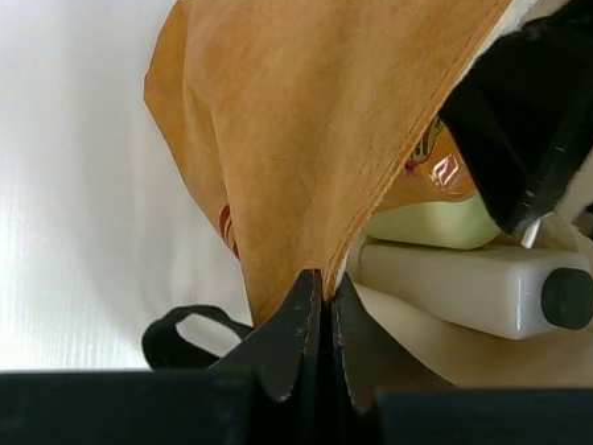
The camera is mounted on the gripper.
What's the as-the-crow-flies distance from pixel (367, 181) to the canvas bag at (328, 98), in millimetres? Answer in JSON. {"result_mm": 36}
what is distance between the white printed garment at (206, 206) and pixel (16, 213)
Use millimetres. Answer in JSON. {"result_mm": null}
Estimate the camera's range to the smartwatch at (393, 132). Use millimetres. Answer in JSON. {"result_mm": null}
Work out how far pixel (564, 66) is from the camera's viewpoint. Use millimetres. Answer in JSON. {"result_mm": 136}
